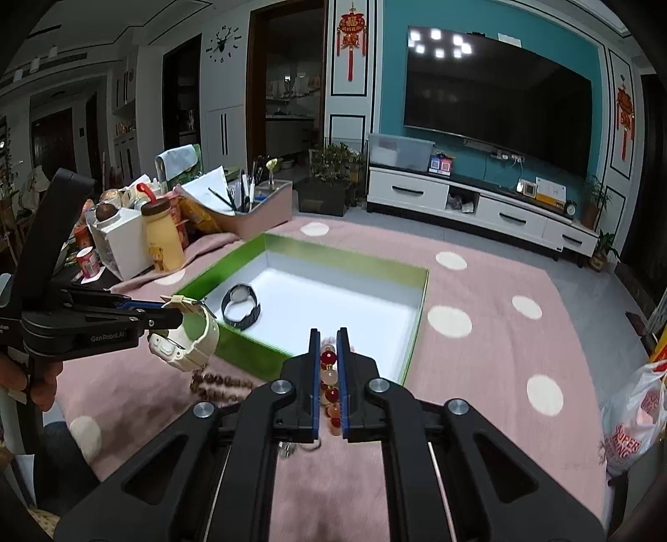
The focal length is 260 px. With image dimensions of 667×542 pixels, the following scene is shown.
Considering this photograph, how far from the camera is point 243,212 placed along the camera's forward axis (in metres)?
0.560

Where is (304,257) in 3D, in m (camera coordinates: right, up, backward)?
(-0.041, 0.021, -0.414)

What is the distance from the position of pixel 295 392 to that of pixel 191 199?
1.752ft

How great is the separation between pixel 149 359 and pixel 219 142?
117.58 inches

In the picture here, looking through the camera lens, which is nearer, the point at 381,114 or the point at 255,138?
the point at 381,114

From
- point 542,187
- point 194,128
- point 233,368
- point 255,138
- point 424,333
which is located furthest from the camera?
point 194,128

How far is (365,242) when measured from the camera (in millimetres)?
560

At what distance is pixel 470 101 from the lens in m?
1.422

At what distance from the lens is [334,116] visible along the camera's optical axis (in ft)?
6.395

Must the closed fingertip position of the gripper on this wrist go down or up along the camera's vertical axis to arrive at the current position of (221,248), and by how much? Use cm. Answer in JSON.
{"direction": "up", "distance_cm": 8.6}

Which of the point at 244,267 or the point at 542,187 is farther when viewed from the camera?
the point at 542,187

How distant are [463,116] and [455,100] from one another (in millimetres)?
149

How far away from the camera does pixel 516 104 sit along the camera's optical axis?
49.33 inches

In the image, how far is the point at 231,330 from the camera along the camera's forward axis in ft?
0.763

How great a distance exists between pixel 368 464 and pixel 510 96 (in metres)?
2.287

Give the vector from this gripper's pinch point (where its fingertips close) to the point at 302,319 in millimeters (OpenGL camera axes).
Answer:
(-39, -32, -223)

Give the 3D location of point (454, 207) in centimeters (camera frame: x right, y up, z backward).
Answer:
(92.4, 47.0, -171.7)

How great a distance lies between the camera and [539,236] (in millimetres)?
1456

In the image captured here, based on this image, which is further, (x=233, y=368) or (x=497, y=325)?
(x=497, y=325)

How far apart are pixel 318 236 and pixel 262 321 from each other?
0.289 m

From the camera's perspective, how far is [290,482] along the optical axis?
6.64 inches

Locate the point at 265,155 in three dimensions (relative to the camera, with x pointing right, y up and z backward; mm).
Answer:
(-753, 1345, -2711)

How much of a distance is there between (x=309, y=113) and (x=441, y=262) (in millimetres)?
4018

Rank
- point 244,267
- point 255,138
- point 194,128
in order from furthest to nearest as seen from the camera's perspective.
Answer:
point 194,128, point 255,138, point 244,267

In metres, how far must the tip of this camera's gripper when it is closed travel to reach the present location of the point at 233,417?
0.073

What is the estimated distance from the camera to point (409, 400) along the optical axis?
65 mm

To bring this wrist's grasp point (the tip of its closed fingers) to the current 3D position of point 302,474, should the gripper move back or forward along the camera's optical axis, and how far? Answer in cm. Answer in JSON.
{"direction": "forward", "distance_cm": 4.7}
